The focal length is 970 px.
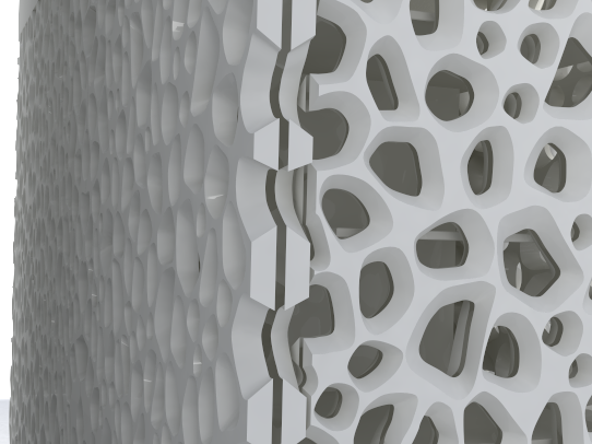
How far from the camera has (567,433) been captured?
2.14 m

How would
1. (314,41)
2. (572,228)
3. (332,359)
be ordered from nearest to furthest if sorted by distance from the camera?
(332,359) < (572,228) < (314,41)

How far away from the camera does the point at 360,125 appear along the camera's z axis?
1.95m

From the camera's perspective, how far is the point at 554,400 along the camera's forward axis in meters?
2.13

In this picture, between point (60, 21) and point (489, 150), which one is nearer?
point (489, 150)

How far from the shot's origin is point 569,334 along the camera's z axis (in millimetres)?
2136

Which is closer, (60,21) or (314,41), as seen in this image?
(314,41)

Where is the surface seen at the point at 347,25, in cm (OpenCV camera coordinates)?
(10, -39, 195)

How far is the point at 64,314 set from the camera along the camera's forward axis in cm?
417

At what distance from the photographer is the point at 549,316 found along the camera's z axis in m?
2.08

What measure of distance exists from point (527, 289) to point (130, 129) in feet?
4.30

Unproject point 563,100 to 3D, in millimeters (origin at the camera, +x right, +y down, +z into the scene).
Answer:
(798, -364, 2873)

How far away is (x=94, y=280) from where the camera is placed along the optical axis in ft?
11.5

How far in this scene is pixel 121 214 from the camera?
3.04 metres

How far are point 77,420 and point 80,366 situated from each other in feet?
0.68

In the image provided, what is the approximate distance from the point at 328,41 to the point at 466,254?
2.13ft

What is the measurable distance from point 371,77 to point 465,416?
1038 mm

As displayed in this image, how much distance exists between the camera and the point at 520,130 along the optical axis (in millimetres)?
2055

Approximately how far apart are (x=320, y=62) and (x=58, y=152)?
2.14 m

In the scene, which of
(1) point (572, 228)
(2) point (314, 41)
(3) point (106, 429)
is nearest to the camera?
(1) point (572, 228)

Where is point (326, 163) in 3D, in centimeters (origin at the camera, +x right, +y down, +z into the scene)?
(6, -12, 193)

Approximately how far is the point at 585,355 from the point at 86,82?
8.03 feet
